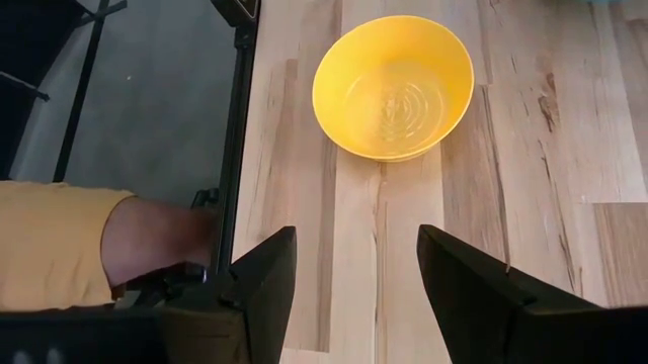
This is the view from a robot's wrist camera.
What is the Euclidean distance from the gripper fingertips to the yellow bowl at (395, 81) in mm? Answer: 218 mm
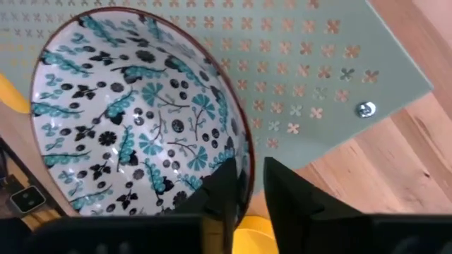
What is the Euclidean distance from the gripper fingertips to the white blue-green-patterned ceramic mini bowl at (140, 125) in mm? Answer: 96 mm
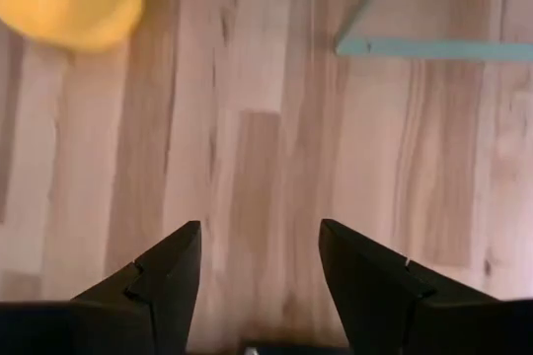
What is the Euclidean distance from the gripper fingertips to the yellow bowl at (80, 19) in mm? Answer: 259 mm
